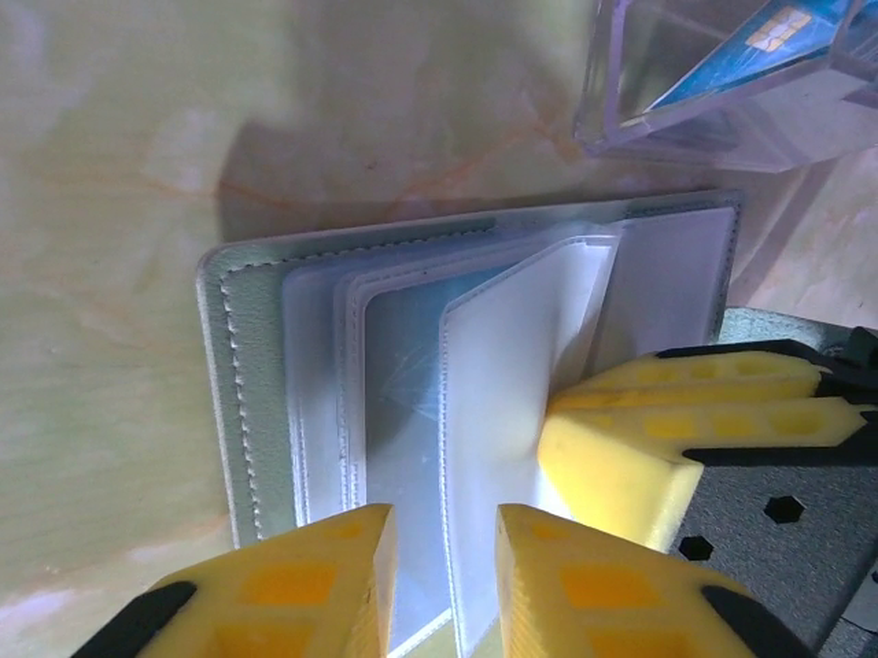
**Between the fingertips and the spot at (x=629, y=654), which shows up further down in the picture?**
In the picture, the spot at (x=629, y=654) appears further down.

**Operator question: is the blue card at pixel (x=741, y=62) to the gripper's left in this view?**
No

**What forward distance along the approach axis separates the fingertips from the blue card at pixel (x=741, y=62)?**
50mm ahead.

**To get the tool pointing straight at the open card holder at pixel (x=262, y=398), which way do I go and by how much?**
Move 31mm to the left and 18mm up to align with the open card holder at pixel (x=262, y=398).

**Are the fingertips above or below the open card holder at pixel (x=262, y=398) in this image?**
In the image, the fingertips are below the open card holder at pixel (x=262, y=398).

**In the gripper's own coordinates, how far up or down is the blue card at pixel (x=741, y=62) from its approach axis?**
The up/down offset of the blue card at pixel (x=741, y=62) from the tool axis, in the gripper frame, is 67mm up.

